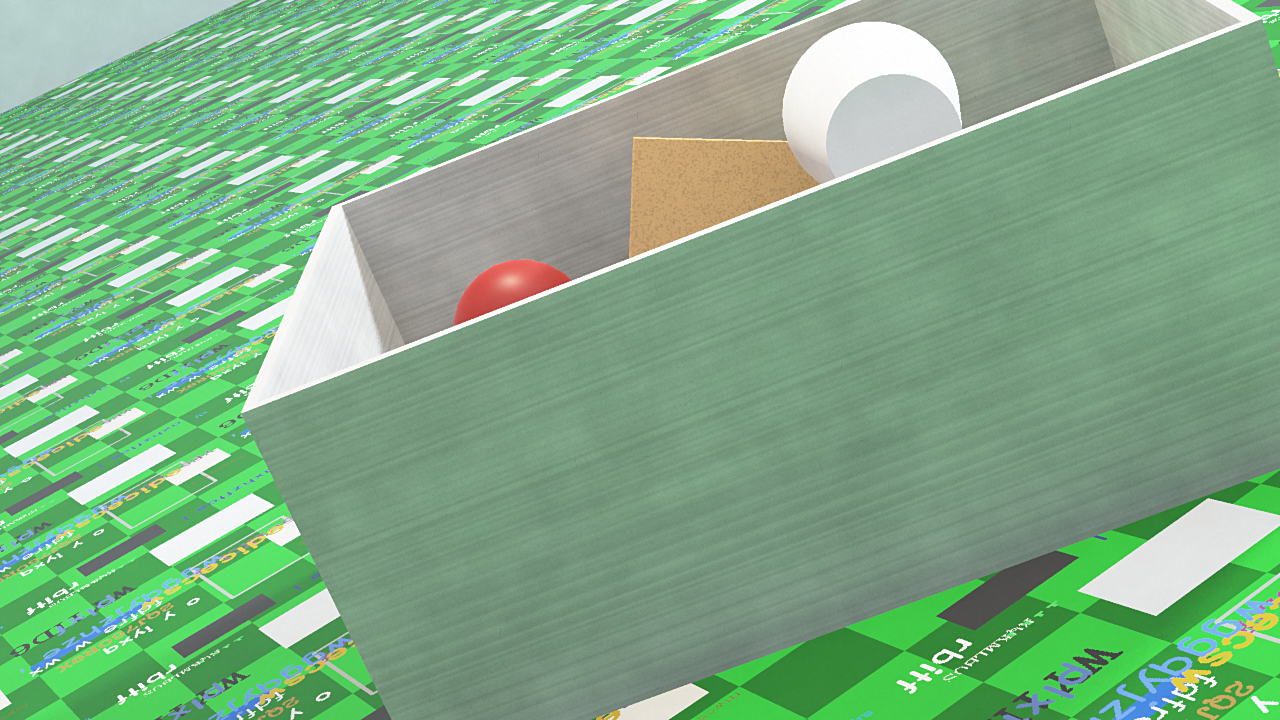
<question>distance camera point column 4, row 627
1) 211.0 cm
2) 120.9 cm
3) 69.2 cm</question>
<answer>2)</answer>
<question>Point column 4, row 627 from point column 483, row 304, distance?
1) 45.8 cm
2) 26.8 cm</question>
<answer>1)</answer>
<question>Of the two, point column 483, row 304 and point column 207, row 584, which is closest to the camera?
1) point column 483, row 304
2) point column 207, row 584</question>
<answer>1)</answer>
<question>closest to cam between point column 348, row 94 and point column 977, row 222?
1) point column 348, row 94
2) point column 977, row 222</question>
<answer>2)</answer>
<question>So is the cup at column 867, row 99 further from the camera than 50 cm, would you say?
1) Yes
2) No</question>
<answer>1)</answer>
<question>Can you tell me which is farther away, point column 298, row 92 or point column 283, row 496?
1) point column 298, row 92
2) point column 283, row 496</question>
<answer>1)</answer>
